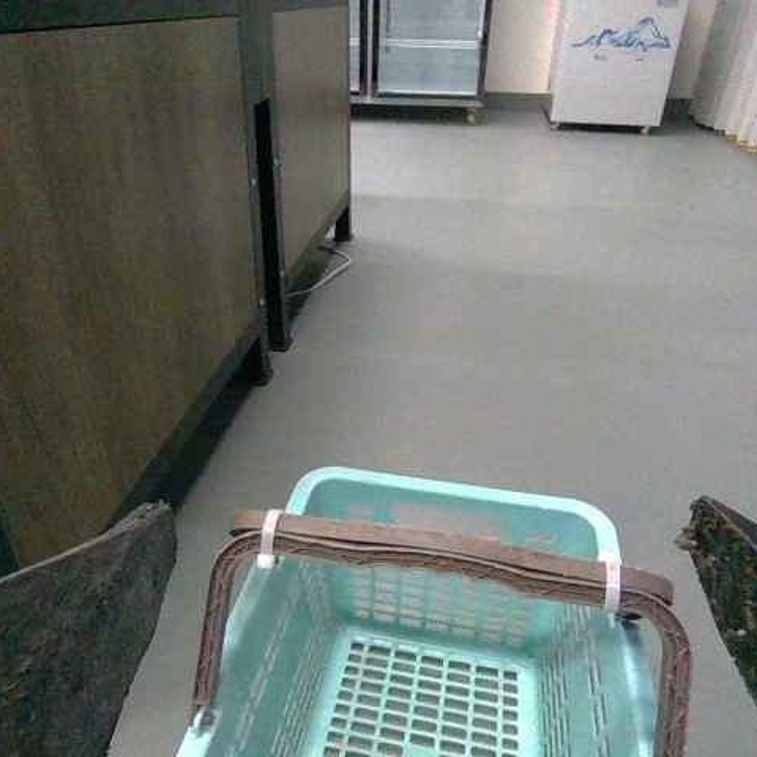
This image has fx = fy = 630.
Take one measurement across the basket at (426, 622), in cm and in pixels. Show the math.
Real size ≈ 26.2 cm
Opposite edges: (207, 612), (671, 612)
Size in pixels = 671 - 207 = 464 px
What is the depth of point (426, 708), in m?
0.600
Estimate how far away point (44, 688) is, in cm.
7.0
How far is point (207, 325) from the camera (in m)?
0.859
